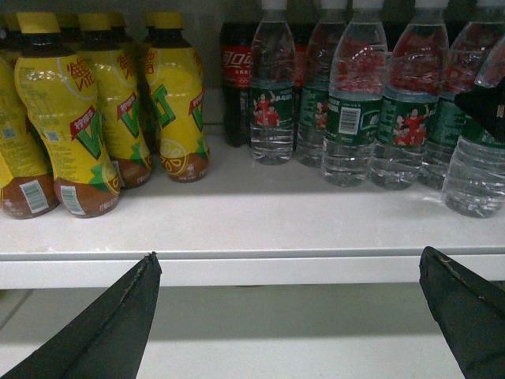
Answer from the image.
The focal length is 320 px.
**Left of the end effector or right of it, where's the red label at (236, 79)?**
left

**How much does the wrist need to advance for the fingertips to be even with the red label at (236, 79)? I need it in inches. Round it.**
17

